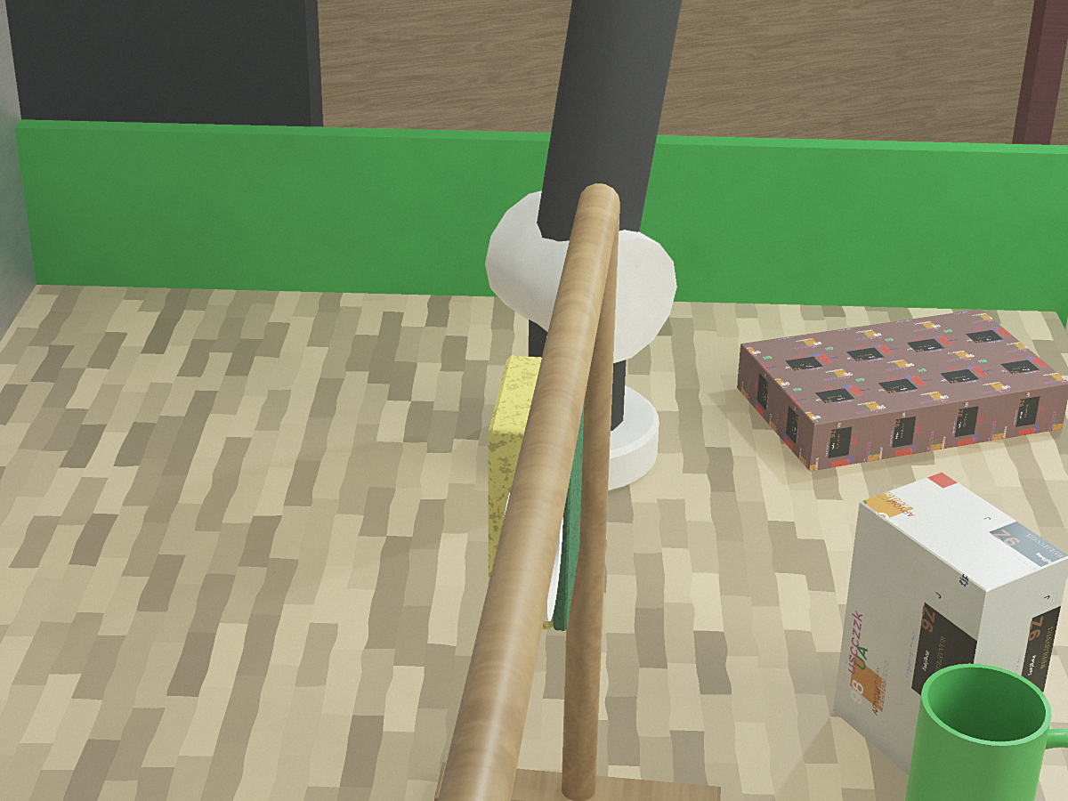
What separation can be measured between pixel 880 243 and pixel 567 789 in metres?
0.708

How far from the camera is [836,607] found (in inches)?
45.98

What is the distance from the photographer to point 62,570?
119.2cm

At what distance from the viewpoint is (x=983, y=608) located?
0.931 m

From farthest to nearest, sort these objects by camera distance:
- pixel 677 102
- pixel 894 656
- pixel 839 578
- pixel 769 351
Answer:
pixel 677 102, pixel 769 351, pixel 839 578, pixel 894 656

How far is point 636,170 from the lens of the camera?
120.0cm

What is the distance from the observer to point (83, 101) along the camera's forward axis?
245.3 cm

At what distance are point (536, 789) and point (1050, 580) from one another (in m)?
0.307

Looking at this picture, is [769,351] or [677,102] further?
[677,102]

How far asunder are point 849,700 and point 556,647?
0.622 feet

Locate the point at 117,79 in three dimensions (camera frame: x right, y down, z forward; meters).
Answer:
(-0.577, -0.444, 2.436)

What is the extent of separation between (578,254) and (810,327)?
2.646ft

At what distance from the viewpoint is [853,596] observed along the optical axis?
3.367ft

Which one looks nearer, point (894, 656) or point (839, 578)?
point (894, 656)

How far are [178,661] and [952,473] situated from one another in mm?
587

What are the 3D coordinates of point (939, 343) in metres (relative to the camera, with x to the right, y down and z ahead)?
(0.325, -0.046, 1.410)

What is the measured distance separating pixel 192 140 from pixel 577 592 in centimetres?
73.7

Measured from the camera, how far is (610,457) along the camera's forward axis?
4.165ft

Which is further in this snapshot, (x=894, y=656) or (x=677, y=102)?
(x=677, y=102)

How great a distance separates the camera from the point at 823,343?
140.6cm

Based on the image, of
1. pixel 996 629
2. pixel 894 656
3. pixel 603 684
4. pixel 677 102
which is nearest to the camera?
pixel 996 629

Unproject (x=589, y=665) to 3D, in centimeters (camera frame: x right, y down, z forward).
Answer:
(3.0, 14.1, 93.8)

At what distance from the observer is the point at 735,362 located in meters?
1.464
